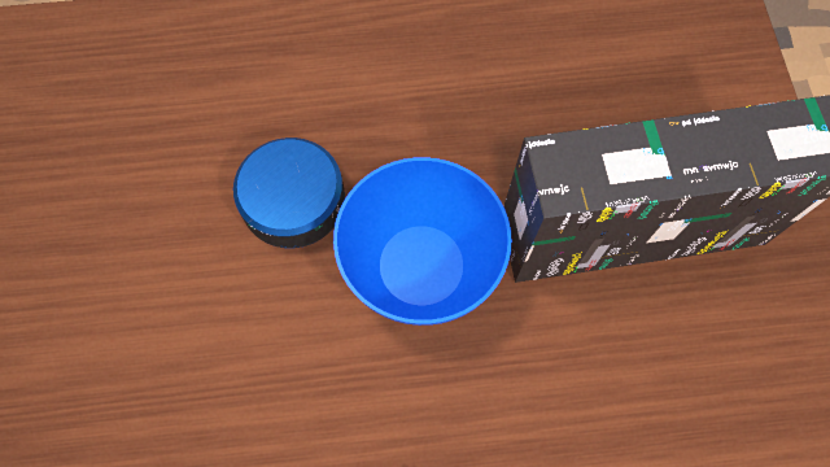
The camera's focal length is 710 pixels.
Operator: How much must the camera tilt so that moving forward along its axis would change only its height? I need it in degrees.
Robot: 21°
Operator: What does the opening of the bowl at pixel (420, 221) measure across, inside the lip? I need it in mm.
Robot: 121 mm
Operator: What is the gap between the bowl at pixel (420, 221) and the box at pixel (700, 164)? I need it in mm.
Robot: 7 mm
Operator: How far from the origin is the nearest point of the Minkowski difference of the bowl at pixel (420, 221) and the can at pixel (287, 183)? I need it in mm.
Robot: 21 mm
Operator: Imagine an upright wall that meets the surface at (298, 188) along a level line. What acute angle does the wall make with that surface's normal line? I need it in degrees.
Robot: 0°
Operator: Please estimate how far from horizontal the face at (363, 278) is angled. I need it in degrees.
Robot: 62°
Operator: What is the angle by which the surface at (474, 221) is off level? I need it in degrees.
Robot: 63°
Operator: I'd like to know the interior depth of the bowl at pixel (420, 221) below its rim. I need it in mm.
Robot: 62 mm
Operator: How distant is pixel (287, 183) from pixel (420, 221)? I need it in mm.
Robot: 110 mm
